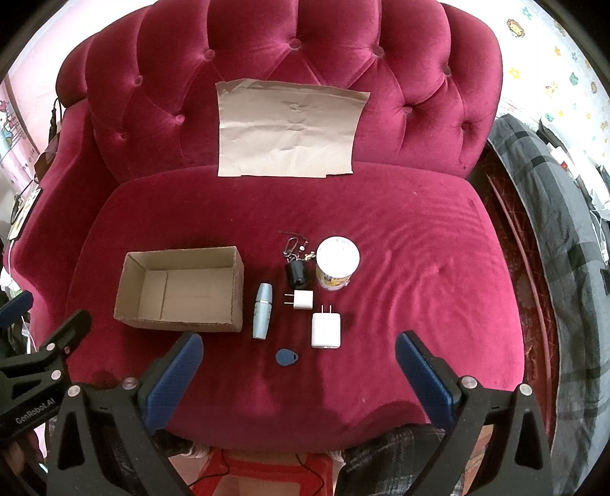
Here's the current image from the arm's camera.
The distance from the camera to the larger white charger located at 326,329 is 341 mm.
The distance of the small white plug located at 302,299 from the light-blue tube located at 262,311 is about 63 mm.
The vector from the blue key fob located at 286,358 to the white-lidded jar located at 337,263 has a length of 163 mm.
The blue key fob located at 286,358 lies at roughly 338 mm from the camera.
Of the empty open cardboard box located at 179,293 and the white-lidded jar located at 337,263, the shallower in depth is the white-lidded jar.
